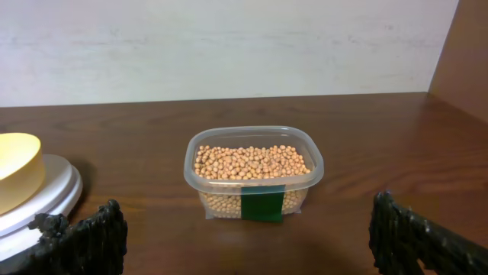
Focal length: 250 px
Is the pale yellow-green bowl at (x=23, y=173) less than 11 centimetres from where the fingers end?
No
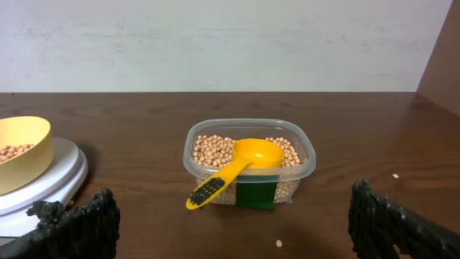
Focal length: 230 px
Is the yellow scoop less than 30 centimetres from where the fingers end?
Yes
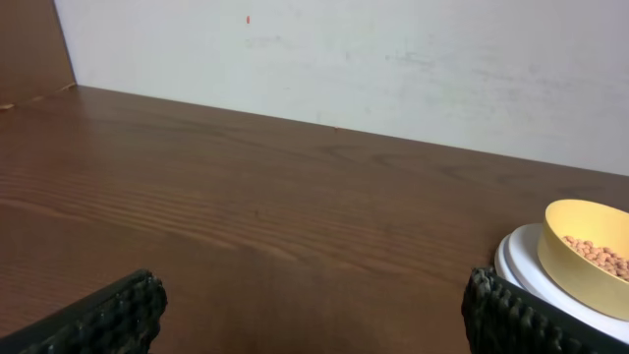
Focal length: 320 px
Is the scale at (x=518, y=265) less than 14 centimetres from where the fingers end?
No
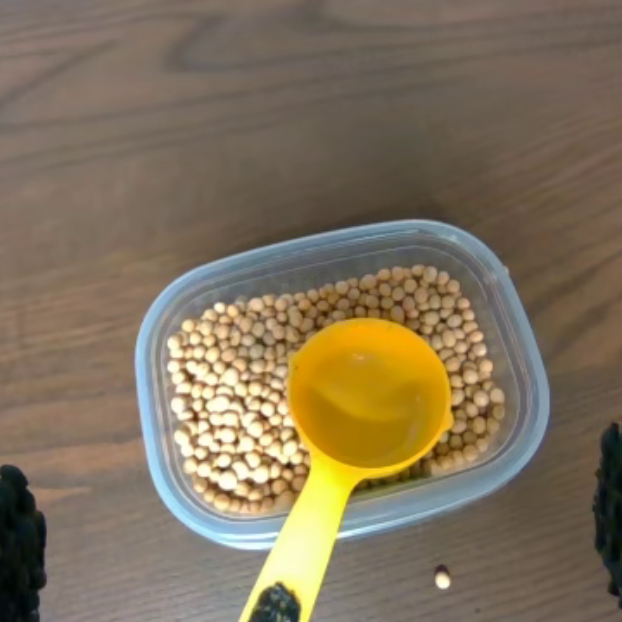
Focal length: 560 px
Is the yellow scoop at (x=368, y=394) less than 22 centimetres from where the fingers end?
Yes
